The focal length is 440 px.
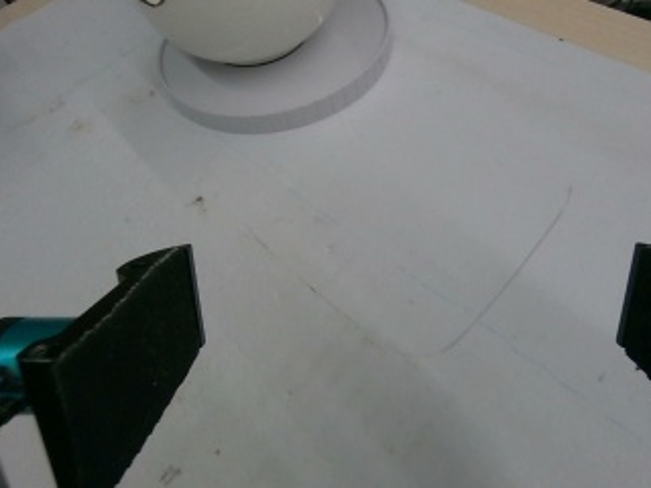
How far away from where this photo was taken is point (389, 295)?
21.5cm

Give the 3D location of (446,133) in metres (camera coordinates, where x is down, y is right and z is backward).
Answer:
(-0.067, 0.073, -0.262)

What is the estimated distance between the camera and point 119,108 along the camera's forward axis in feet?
1.065

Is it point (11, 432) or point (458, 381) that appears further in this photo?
point (11, 432)

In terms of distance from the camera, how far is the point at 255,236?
0.247 m

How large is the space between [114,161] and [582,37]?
12.95 inches

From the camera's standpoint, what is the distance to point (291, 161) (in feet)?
0.887

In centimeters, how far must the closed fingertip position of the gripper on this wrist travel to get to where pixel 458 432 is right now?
10.4

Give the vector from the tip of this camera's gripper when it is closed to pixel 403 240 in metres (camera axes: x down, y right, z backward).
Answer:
(-0.008, 0.023, -0.117)

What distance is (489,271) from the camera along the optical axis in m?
0.211

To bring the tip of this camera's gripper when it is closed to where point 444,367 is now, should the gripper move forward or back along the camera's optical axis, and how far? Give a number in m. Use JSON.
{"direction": "forward", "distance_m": 0.081}

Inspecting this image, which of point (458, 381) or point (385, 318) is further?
point (385, 318)

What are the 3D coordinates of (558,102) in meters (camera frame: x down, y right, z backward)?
(-0.087, 0.143, -0.259)

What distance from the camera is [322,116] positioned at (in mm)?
283

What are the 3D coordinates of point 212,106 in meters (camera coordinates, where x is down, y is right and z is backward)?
(-0.088, -0.071, -0.289)

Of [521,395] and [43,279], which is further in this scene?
[43,279]

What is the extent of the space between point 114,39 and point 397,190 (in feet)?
0.927

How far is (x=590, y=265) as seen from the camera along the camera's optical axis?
0.668 feet

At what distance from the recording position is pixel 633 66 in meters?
0.268

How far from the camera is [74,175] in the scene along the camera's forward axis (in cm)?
29.6

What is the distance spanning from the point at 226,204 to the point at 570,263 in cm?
18.8

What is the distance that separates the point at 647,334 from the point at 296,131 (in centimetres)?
23.5

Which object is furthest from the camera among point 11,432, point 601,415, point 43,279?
point 43,279

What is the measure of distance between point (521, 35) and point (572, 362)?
230mm

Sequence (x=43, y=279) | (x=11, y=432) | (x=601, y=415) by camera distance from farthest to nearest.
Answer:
1. (x=43, y=279)
2. (x=11, y=432)
3. (x=601, y=415)

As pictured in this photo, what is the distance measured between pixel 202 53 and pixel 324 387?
0.693ft

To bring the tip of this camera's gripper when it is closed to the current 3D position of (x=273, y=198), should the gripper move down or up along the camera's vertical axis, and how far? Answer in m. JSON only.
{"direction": "up", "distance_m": 0.033}
